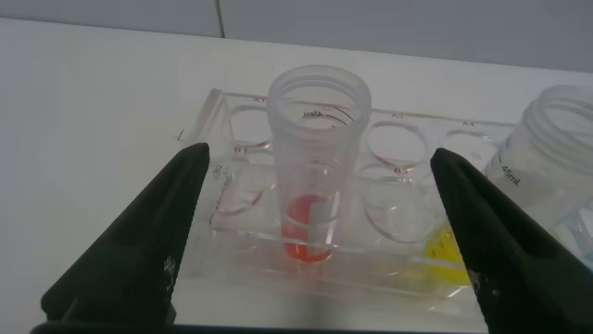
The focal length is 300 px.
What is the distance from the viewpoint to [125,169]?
0.216 meters

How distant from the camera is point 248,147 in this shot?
23.1 cm

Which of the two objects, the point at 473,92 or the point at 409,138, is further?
the point at 473,92

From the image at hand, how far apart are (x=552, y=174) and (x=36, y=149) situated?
0.996ft

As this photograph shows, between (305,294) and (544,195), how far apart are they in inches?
4.79

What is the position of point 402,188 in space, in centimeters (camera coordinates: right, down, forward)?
(7.1, 1.2, 19.6)

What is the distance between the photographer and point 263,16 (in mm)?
296

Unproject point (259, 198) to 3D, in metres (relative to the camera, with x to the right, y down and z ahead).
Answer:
(-0.023, 0.018, 0.200)

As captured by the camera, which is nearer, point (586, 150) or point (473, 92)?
point (586, 150)

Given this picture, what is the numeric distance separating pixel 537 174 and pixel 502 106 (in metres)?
0.222

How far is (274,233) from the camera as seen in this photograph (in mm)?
183

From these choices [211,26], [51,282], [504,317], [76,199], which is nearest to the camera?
[504,317]

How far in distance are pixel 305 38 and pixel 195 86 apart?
0.406 feet

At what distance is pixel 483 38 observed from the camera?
286mm

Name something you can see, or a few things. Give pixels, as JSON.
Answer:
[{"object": "clear rack", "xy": [232, 199]}]

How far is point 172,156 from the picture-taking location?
0.225 m

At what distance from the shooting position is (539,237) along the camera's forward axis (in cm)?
7.7

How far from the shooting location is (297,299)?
0.167 meters
